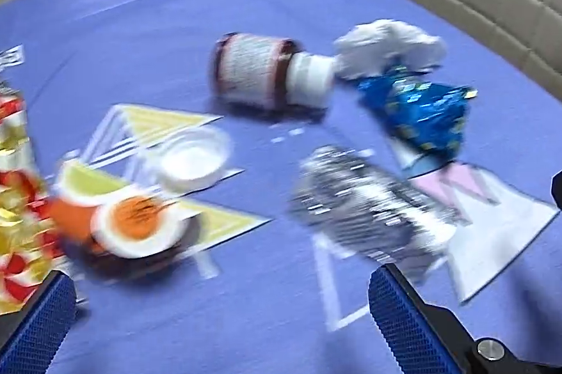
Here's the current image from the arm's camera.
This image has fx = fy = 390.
> Which side of the blue wrapper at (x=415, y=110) would you tap to send it away from the middle of the picture, right or left?
Left.
> Does hugging the right side of the frame give less or more clearance from the blue wrapper than hugging the left side?
Less.
